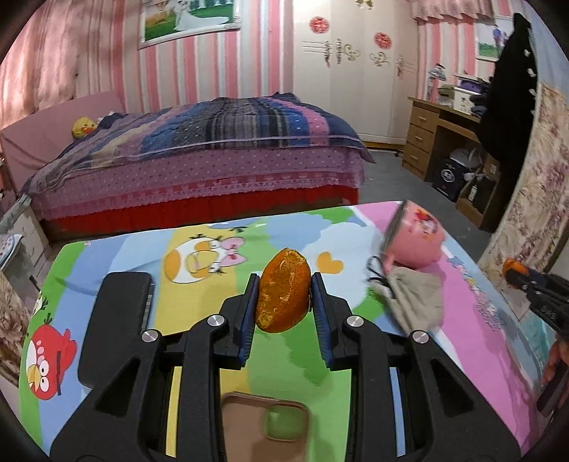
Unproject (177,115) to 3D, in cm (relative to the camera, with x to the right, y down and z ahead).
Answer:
(-74.7, -77.4, 126.2)

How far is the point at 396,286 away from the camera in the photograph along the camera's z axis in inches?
7.99

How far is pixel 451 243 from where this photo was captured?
28.4 cm

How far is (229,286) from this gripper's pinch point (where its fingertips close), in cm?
12.1

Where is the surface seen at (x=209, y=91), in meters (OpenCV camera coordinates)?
(-0.921, -1.664, 2.227)

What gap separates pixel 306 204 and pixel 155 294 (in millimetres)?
885

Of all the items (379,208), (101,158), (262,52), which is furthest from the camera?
(262,52)

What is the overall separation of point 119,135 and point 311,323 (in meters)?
1.438

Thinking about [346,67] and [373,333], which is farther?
[346,67]

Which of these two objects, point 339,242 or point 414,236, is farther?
point 339,242

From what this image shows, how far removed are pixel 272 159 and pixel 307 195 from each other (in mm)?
241

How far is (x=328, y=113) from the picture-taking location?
1.007 meters

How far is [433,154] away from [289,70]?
1780 millimetres

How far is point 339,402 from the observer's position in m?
0.134

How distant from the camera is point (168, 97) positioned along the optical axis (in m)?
2.146

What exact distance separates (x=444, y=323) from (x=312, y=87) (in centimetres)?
228.5

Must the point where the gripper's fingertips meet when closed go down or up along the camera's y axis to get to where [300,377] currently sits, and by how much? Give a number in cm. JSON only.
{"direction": "down", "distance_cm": 9.5}

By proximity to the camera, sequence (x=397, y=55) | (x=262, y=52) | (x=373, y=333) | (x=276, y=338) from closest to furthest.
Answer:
(x=373, y=333)
(x=276, y=338)
(x=397, y=55)
(x=262, y=52)

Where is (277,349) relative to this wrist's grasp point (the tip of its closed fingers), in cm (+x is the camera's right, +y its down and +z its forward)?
(-0.6, 7.7, 4.7)

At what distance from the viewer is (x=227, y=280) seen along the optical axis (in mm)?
236

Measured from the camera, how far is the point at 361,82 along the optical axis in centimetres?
189.8

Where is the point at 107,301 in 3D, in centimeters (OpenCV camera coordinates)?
(-20.2, 8.6, 18.0)

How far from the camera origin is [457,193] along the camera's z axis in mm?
1360

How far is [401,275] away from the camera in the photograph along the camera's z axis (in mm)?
214

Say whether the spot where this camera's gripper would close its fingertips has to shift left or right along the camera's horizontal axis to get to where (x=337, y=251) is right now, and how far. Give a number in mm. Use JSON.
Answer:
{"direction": "right", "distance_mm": 68}

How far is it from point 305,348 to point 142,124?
1744 millimetres

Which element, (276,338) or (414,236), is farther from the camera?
(414,236)
